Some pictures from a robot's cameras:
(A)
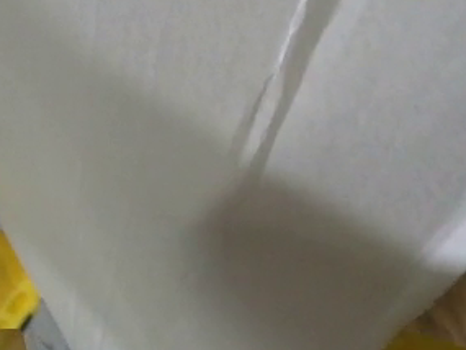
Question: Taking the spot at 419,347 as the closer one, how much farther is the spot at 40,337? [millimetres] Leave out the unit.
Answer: 320

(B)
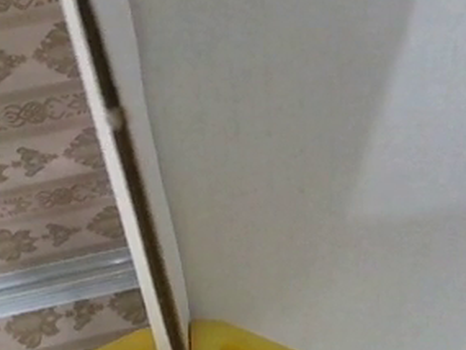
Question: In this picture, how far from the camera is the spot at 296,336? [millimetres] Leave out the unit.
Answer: 121

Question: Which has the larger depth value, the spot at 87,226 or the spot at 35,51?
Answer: spot at 87,226

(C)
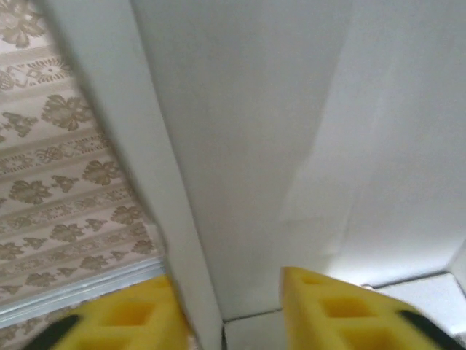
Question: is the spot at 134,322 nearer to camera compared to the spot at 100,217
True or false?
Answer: True.

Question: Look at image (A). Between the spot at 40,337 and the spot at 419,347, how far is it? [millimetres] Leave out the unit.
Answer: 361

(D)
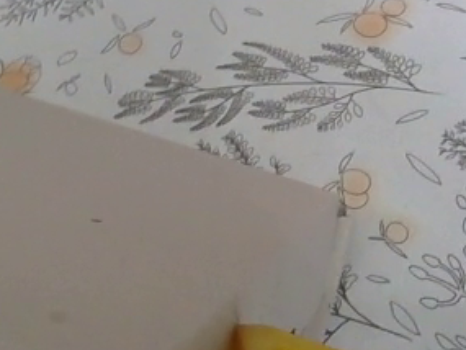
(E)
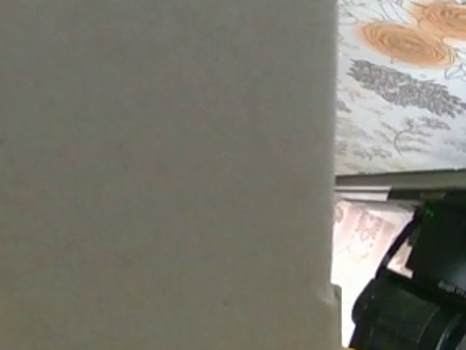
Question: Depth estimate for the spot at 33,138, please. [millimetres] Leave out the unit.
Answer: 51

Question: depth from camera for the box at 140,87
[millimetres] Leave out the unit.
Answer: 51

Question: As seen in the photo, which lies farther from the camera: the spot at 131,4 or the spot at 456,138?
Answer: spot at 456,138

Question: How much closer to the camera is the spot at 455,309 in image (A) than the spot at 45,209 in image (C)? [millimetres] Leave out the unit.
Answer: 488

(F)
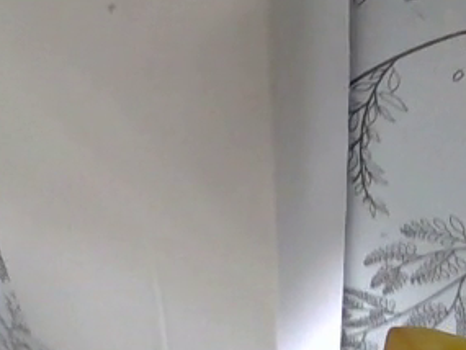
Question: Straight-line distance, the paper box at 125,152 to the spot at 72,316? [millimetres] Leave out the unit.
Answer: 102

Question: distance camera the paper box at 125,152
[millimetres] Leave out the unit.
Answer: 166

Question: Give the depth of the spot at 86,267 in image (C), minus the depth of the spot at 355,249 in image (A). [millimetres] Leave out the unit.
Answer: 664

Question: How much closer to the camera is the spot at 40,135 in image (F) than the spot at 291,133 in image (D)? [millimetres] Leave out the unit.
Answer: 34

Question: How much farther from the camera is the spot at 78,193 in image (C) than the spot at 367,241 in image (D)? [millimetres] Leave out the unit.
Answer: 378

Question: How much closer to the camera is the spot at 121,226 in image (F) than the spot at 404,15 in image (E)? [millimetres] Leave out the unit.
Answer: 57

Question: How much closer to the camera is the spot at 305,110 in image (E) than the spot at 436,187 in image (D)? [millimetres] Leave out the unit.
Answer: 155

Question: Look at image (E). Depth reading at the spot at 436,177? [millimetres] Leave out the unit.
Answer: 497

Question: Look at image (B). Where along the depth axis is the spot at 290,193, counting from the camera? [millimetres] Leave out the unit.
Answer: 107

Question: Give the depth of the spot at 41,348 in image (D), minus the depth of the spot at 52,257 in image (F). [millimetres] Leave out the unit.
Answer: -146

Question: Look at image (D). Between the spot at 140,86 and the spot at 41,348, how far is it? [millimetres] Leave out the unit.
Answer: 165

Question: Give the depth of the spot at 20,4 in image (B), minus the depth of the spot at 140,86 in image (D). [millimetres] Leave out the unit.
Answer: 288

